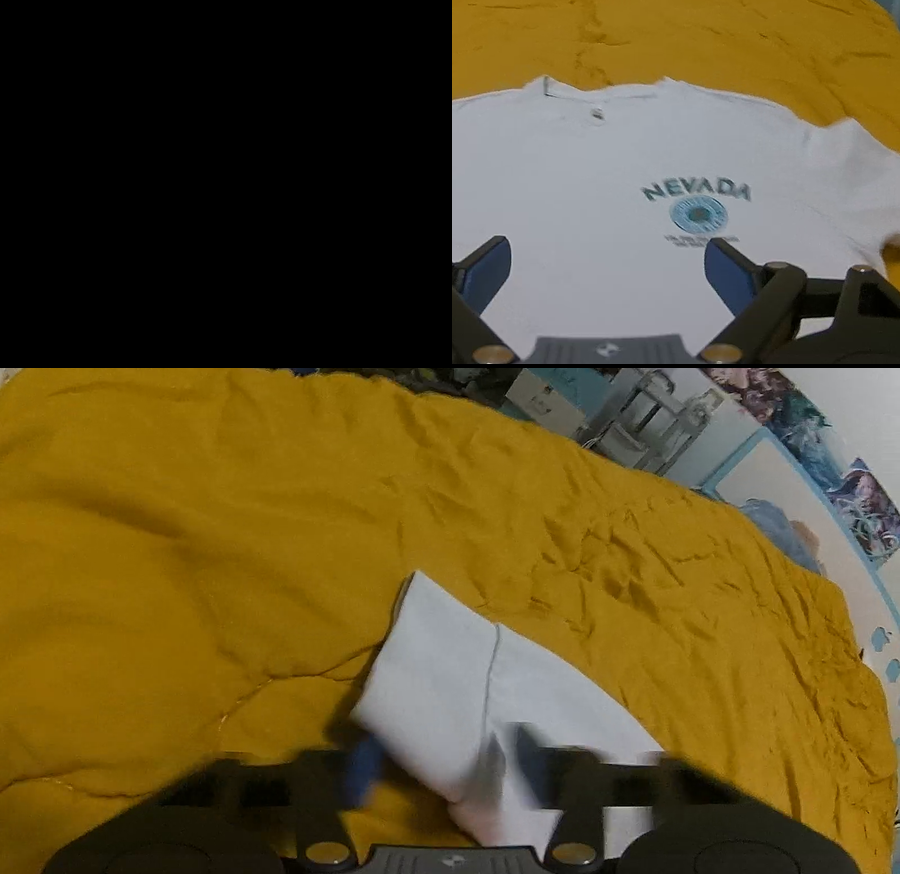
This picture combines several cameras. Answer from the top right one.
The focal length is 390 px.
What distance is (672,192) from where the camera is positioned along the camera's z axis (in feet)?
1.14

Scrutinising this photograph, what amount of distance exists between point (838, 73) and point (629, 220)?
1.397 ft

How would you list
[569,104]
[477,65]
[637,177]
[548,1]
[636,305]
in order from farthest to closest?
1. [548,1]
2. [477,65]
3. [569,104]
4. [637,177]
5. [636,305]

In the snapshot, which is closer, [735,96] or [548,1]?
[735,96]

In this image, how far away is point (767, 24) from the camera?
67.5 cm

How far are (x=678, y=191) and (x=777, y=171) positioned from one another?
103 millimetres

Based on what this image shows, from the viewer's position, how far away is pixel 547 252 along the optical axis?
10.74 inches

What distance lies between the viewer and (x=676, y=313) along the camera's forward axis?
0.811 ft

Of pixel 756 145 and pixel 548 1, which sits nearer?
pixel 756 145

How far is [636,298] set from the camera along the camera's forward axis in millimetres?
252

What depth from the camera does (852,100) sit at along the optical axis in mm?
496

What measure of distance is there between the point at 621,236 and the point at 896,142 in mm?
362

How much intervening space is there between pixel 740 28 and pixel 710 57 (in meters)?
0.14

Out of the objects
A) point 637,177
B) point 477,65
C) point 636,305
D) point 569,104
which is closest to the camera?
point 636,305

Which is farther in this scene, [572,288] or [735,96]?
[735,96]

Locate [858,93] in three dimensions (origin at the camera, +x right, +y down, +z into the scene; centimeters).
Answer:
(27.3, -12.3, 51.5)

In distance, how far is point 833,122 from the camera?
17.82 inches

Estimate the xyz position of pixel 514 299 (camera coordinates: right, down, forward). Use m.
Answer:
(-0.104, 0.080, 0.233)

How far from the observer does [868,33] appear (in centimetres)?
70.8

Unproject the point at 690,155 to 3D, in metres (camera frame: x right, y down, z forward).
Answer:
(0.014, -0.026, 0.388)

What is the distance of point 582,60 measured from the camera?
541mm

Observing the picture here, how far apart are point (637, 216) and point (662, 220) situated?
0.02 meters

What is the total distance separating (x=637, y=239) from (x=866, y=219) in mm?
210
